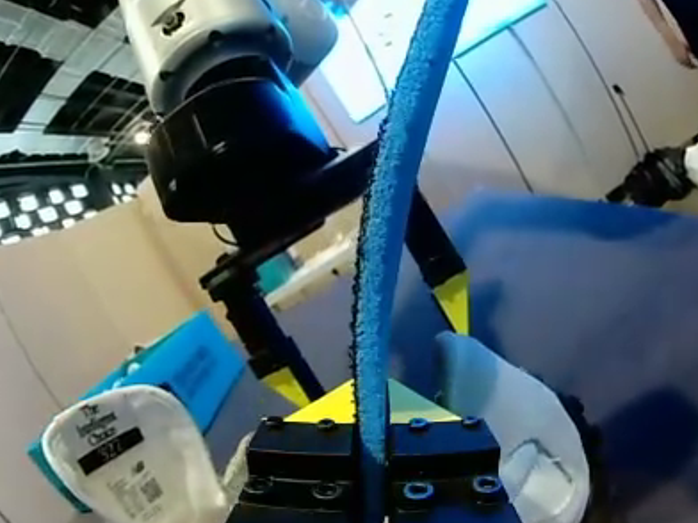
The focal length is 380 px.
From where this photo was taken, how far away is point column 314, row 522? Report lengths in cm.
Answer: 5.9 cm
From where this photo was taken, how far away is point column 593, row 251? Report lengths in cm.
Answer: 32.5 cm
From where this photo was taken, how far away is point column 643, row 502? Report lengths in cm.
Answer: 10.3 cm
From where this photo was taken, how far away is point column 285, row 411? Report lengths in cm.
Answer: 43.0 cm
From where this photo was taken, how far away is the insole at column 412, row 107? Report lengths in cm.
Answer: 6.7 cm
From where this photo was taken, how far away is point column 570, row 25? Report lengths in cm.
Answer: 161.4 cm
